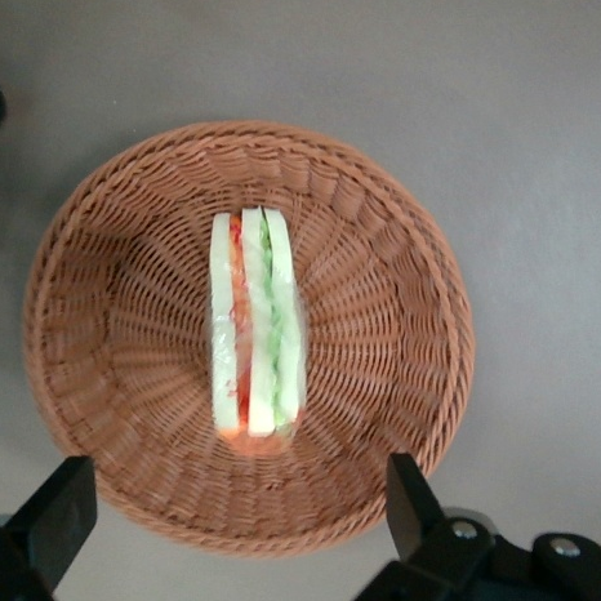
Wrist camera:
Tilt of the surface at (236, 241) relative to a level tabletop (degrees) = 46
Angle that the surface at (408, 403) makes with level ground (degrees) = 58
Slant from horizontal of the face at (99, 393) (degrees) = 51
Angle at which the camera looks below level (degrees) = 77
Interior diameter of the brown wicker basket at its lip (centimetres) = 27.3
